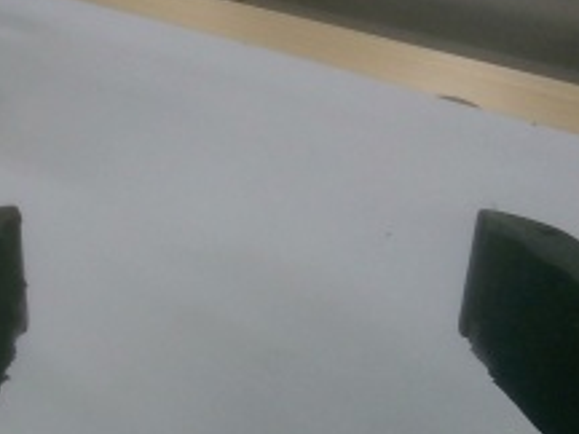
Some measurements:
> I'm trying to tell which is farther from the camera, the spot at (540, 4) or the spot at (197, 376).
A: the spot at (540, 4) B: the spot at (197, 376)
A
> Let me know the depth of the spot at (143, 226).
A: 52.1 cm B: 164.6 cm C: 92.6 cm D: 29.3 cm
D
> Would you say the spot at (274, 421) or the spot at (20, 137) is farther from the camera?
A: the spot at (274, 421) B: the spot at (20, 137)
B
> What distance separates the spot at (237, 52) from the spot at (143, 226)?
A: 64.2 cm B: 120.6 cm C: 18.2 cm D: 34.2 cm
C
